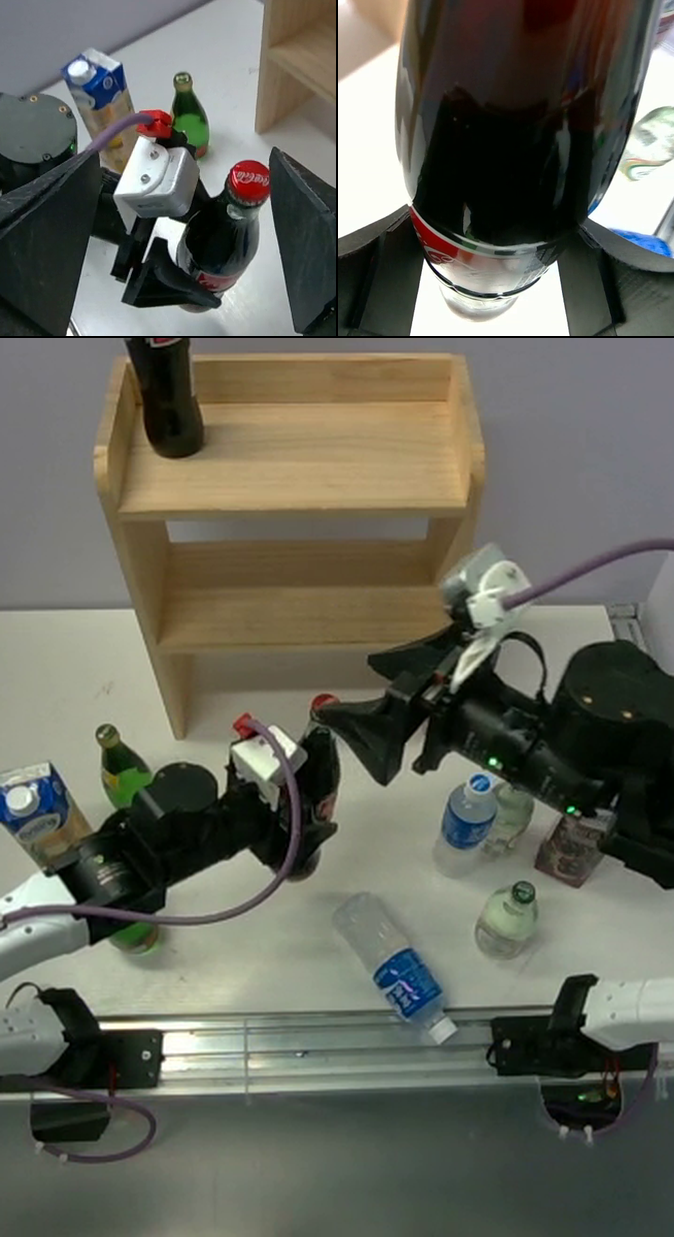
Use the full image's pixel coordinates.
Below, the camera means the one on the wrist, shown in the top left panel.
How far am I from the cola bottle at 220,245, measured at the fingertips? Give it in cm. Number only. 17.5
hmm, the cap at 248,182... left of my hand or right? right
